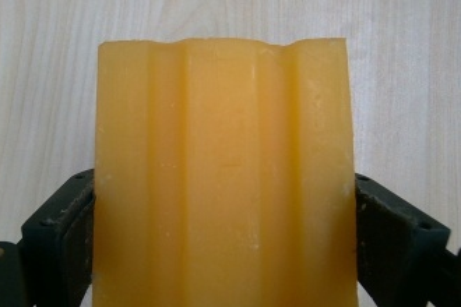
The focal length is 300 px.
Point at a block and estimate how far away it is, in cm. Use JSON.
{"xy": [227, 189], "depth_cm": 7.6}
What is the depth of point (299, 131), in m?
0.078
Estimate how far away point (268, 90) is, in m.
0.079
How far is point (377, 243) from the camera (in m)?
0.074
